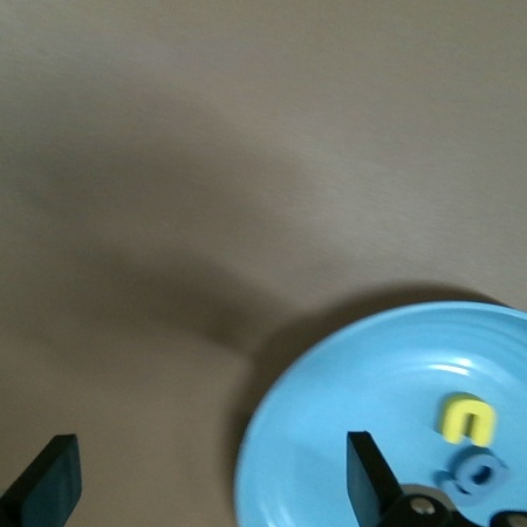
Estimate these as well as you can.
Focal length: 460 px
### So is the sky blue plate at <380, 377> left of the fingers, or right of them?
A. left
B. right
B. right

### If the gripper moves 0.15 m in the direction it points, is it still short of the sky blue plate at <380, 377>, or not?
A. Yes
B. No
B. No

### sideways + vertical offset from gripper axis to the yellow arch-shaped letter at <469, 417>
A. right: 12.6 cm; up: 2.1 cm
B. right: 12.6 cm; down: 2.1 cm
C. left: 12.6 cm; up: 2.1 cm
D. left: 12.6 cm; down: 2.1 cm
B. right: 12.6 cm; down: 2.1 cm

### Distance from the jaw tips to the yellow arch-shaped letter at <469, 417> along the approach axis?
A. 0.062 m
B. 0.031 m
A. 0.062 m

